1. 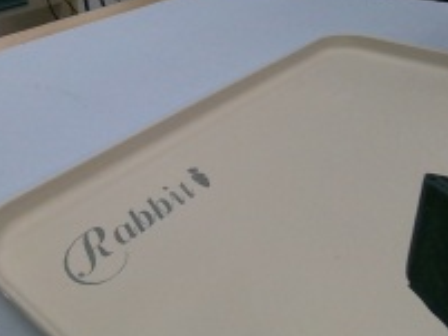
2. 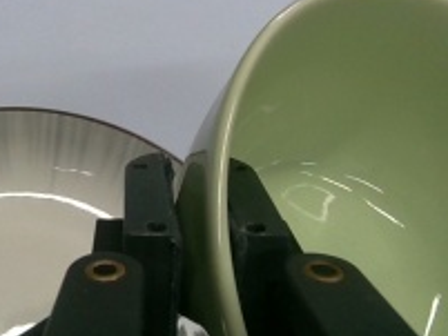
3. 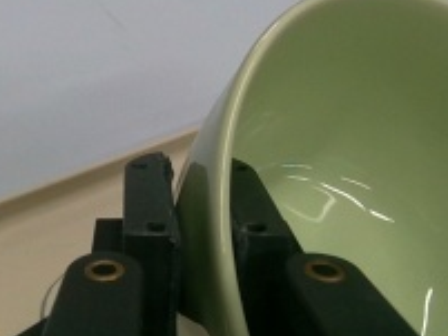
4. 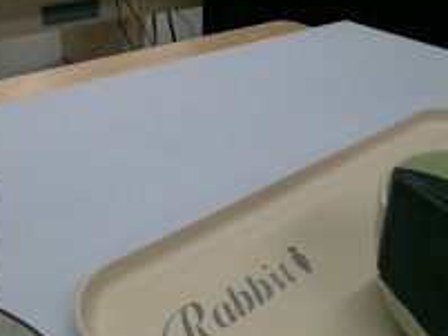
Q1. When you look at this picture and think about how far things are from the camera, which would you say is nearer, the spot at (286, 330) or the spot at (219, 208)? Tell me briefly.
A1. The spot at (286, 330) is closer.

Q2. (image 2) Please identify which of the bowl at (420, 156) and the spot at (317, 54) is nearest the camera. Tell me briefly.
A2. The spot at (317, 54), I think.

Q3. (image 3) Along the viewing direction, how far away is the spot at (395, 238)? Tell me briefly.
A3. I'd say 16.0cm.

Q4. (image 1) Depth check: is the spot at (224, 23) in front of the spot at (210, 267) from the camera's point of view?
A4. no

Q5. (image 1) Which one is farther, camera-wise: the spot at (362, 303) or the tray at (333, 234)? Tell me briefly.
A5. That's the tray at (333, 234).

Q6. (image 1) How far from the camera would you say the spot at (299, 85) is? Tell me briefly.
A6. About 38.5cm from the camera.

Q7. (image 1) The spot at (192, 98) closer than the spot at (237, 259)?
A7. no

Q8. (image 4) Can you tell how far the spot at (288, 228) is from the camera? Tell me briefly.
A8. Estimated at 29.3cm.

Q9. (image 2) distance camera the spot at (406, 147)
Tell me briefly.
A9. Around 14.5cm.

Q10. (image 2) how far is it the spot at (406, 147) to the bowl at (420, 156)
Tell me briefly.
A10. About 0.5cm, straight-line.

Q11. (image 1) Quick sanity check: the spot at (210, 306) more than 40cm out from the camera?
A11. no

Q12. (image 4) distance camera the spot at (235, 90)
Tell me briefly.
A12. The spot at (235, 90) sits about 46.5cm away.

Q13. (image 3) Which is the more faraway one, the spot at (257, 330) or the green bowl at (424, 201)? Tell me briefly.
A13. I'd go with the green bowl at (424, 201).

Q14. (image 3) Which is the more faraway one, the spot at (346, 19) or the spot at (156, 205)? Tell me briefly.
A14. the spot at (346, 19)

